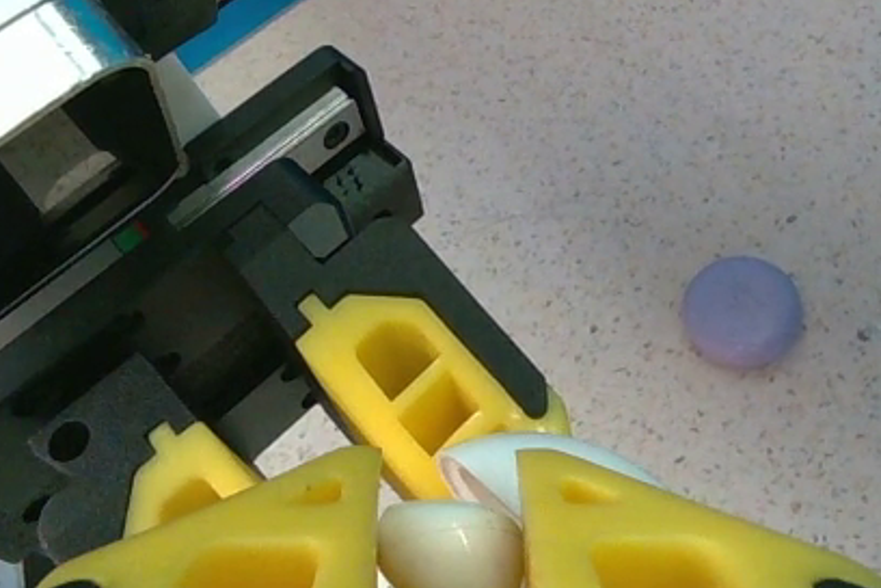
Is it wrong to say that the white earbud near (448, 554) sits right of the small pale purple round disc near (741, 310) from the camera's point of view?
yes
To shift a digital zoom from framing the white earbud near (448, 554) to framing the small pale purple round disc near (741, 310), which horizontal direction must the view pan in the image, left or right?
right
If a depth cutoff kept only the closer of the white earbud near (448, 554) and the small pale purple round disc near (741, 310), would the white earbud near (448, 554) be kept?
yes
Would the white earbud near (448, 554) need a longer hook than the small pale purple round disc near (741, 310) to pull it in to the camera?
no
